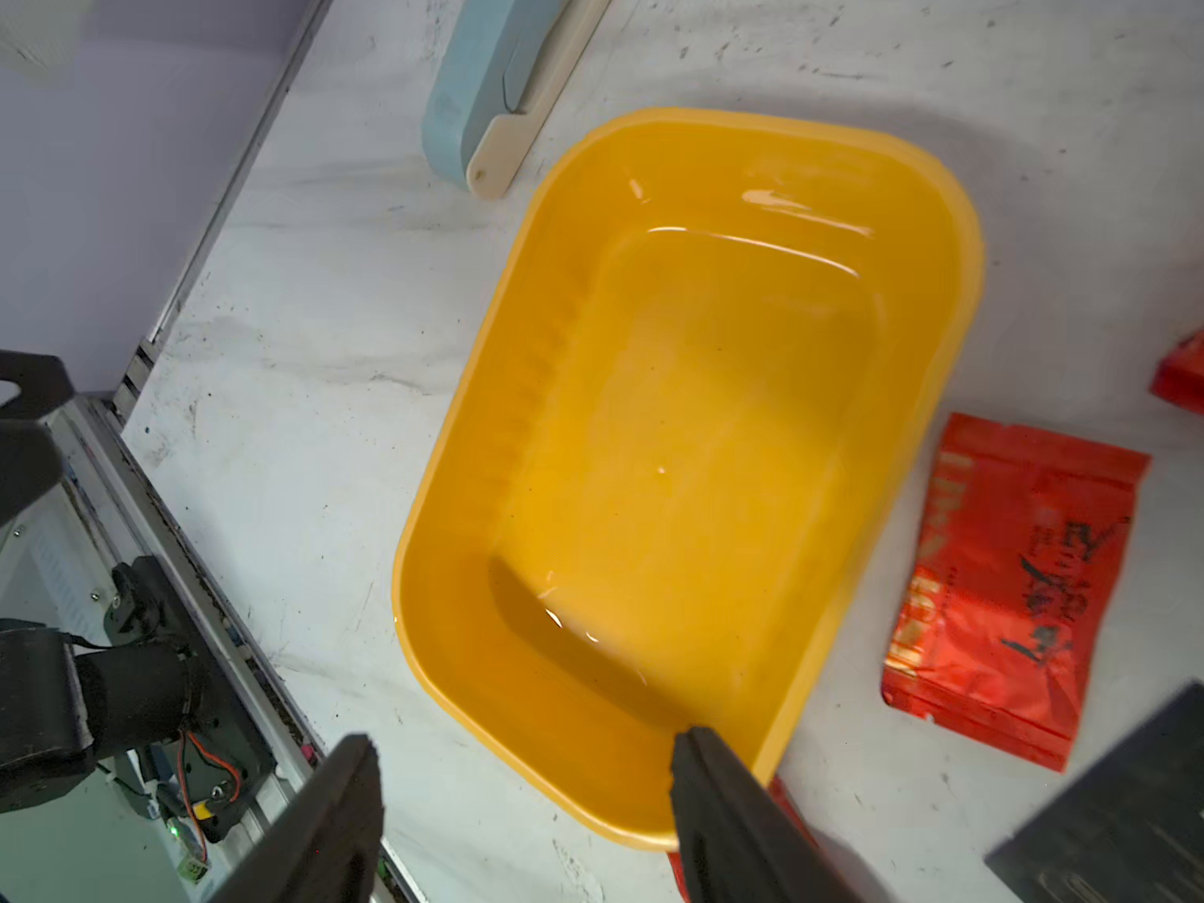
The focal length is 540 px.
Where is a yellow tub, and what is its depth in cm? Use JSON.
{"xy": [735, 297], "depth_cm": 24.8}
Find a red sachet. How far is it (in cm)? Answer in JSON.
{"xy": [1033, 493], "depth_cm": 19.1}
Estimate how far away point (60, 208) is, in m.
0.442
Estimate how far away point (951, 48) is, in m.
0.225
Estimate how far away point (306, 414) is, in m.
0.373
